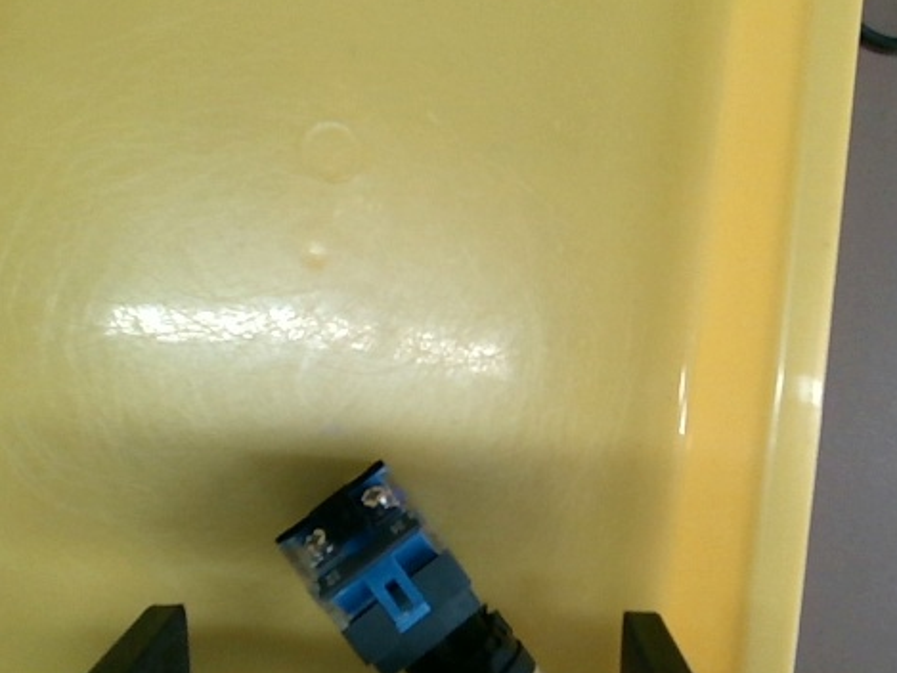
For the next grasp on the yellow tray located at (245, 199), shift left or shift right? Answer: Hmm, left.
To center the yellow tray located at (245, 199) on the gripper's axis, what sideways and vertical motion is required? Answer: It's 1.8 inches to the left and 3.9 inches up in the gripper's frame.
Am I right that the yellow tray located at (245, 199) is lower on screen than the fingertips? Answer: No.
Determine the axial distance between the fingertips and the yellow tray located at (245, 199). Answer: 1.8 inches along the approach axis.
